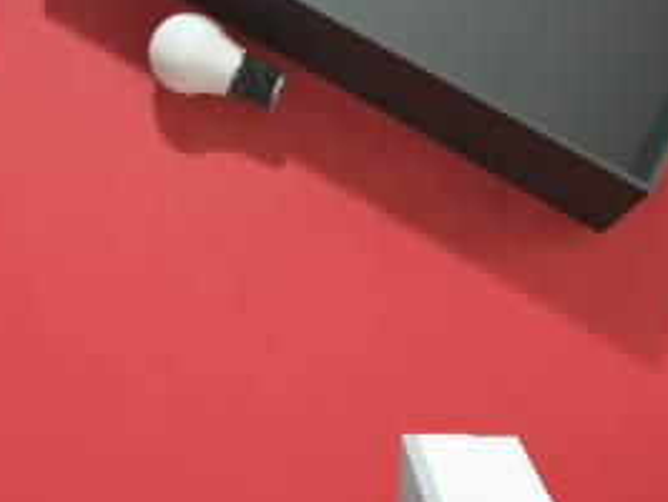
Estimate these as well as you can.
- Guess how far the bulb at (212, 64) is from the lens. (Unit: cm)
- 37.2 cm.
- Tell me the distance from the viewpoint to the spot at pixel (385, 79). (Unit: cm)
- 37.7 cm.
- Please tell me the depth of the spot at pixel (11, 229) as seen from the camera. (Unit: cm)
- 37.2 cm.
- For this image, determine the depth of the spot at pixel (553, 197). (Unit: cm)
- 39.1 cm.
- What distance is there between the spot at pixel (624, 372) and the bulb at (212, 64) (cm)?
- 17.3 cm.
- How much distance separates the camera from the spot at pixel (624, 372) (cm)?
- 38.5 cm.
- Tell me how far into the scene the spot at pixel (619, 64) sits, measured from the camera. (Unit: cm)
- 41.4 cm.
